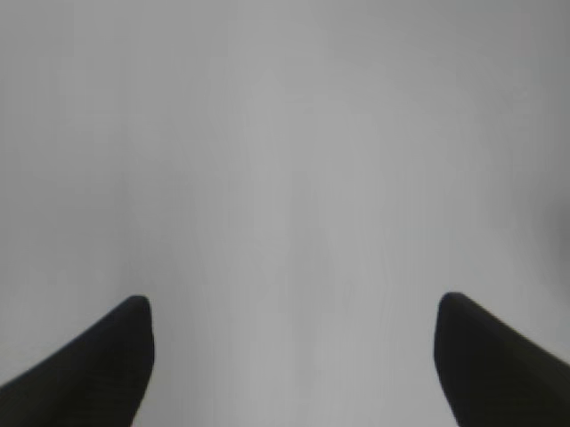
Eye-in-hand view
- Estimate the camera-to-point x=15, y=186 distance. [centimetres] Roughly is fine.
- The camera sees point x=15, y=186 at a depth of 30 centimeters.
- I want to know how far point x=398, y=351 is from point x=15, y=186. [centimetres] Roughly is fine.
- Taking depth into account, point x=398, y=351 and point x=15, y=186 are 28 centimeters apart.
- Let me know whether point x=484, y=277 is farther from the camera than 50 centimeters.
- Nope
